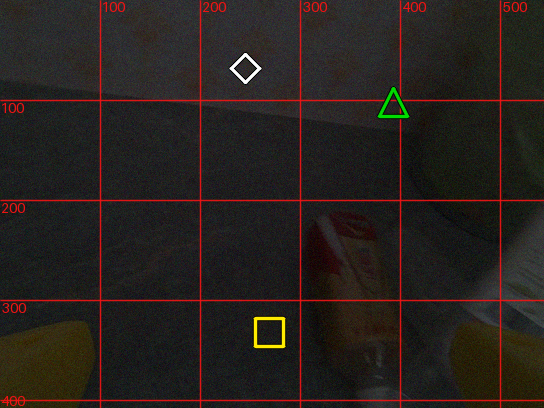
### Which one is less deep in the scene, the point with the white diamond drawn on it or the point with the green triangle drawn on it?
the point with the white diamond drawn on it

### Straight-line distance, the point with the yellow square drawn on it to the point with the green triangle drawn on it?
approx. 47.2 cm

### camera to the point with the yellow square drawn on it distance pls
approx. 32.2 cm

